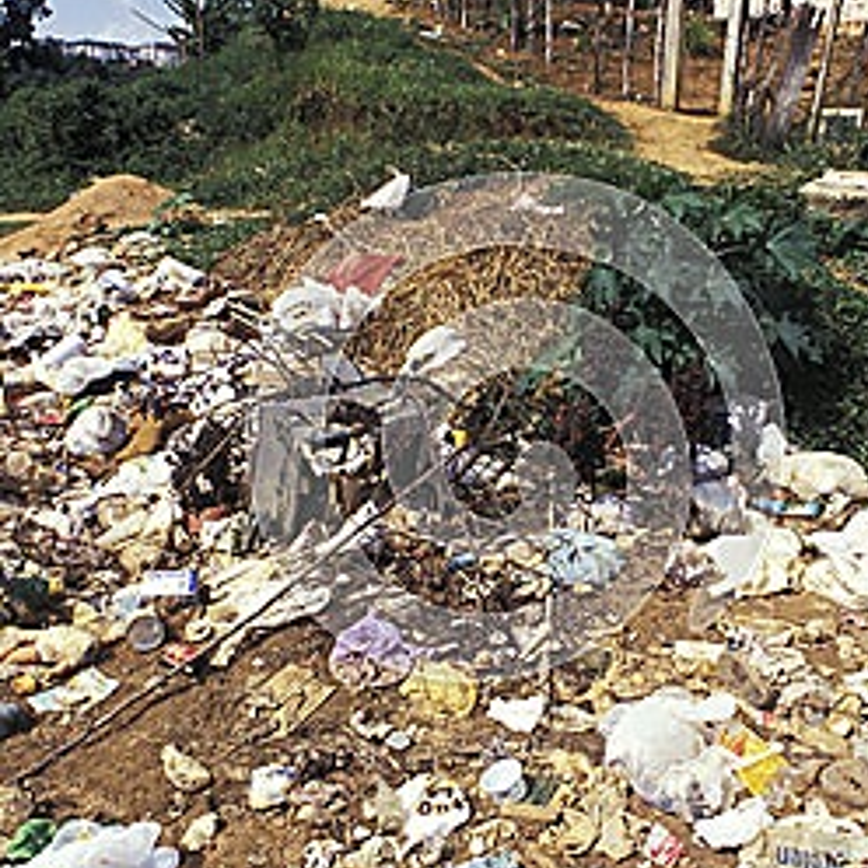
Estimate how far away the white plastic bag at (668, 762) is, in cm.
236.7
